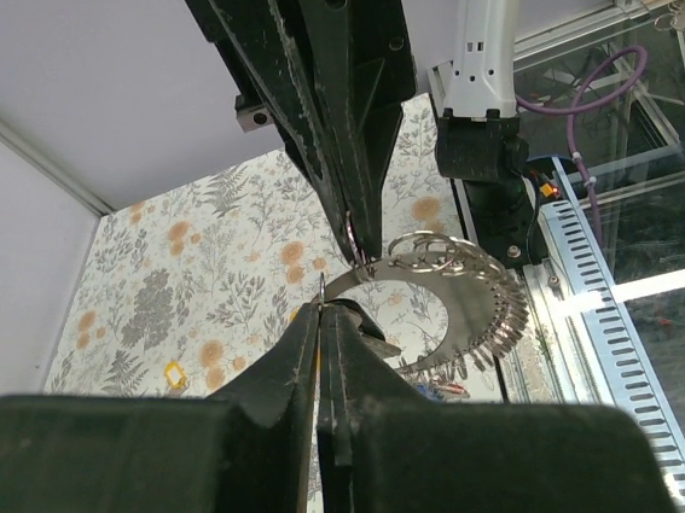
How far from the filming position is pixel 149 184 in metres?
0.965

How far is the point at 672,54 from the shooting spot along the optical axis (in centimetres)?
61.5

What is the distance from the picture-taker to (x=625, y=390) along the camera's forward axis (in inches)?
16.89

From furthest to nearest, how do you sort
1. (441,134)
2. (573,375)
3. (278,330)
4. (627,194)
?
(278,330), (627,194), (441,134), (573,375)

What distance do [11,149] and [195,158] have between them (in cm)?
33.2

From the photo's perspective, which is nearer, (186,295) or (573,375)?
(573,375)

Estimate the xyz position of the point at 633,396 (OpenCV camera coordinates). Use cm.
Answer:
(26.1, 12.6, 42.4)

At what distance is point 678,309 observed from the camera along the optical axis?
44.8 centimetres

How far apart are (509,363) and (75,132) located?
83.6cm

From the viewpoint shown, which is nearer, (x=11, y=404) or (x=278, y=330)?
(x=11, y=404)

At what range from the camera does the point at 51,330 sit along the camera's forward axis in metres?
0.826

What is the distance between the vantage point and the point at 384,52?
0.585 ft

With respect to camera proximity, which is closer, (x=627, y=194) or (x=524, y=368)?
(x=524, y=368)

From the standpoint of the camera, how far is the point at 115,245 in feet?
2.925

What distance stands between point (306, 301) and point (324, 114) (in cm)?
49.9

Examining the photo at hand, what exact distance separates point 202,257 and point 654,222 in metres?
0.622

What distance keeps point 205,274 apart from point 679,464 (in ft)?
2.044

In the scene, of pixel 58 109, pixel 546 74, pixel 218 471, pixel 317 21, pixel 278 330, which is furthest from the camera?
pixel 58 109

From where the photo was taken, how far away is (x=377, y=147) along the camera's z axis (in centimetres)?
18.2

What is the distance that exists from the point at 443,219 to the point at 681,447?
0.338 meters

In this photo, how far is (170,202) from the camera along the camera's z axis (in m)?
0.894

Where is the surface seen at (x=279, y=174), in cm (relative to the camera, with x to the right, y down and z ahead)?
(-10.8, -14.1, 80.3)

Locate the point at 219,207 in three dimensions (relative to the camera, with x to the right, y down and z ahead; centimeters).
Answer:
(-21.7, -8.7, 82.1)
